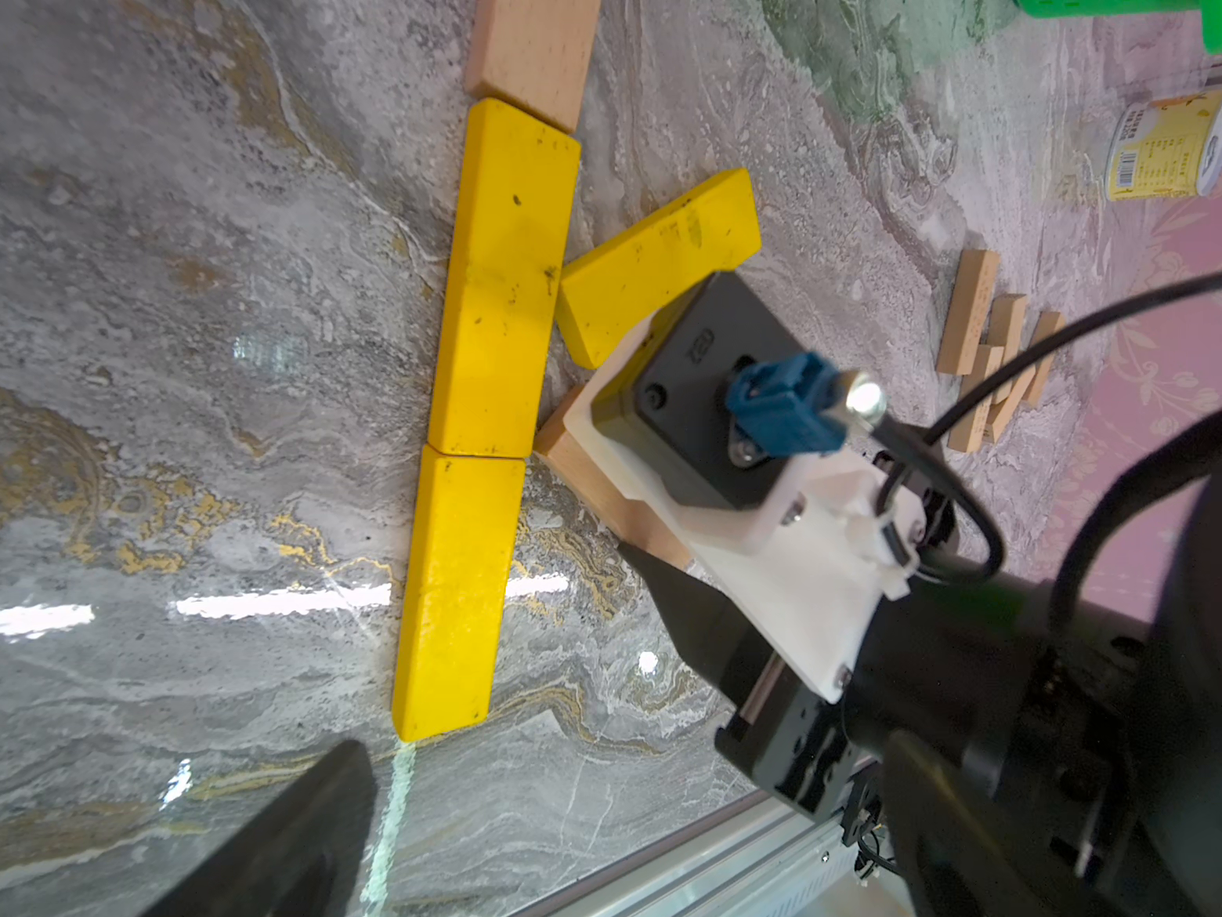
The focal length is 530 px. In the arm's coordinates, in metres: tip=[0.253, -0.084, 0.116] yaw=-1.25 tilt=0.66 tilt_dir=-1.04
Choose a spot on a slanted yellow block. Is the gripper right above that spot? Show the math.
Slanted yellow block: pixel (655, 262)
Going straight down, the gripper lands at: (452, 556)
Error right in the image ≈ 0.079 m
Error up in the image ≈ 0.080 m
Image right, in the arm's axes = (cos(yaw), sin(yaw)) = (cos(-1.25), sin(-1.25)) = (0.315, -0.949)
Image up, in the arm's axes = (-sin(yaw), cos(yaw)) = (0.949, 0.315)
Move = error right × image right + error up × image up = 0.079 × (0.315, -0.949) + 0.080 × (0.949, 0.315) = (0.101, -0.050) m
Target = tip + move = (0.253, -0.084) + (0.101, -0.050) = (0.354, -0.134) m
Distance to move = √(0.101² + (-0.050)²) = 0.113 m
Lined up (within 0.02 m)? 0.113 ≥ 0.02, so no
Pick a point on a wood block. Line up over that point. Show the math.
Wood block: pixel (531, 52)
Going straight down, the gripper lands at: (452, 556)
Error right in the image ≈ 0.035 m
Error up in the image ≈ 0.128 m
Image right, in the arm's axes = (cos(yaw), sin(yaw)) = (cos(-1.25), sin(-1.25)) = (0.315, -0.949)
Image up, in the arm's axes = (-sin(yaw), cos(yaw)) = (0.949, 0.315)
Move = error right × image right + error up × image up = 0.035 × (0.315, -0.949) + 0.128 × (0.949, 0.315) = (0.132, 0.007) m
Target = tip + move = (0.253, -0.084) + (0.132, 0.007) = (0.385, -0.077) m
Distance to move = √(0.132² + 0.007²) = 0.132 m
Lined up before the move (within 0.02 m)? 0.132 ≥ 0.02, so no
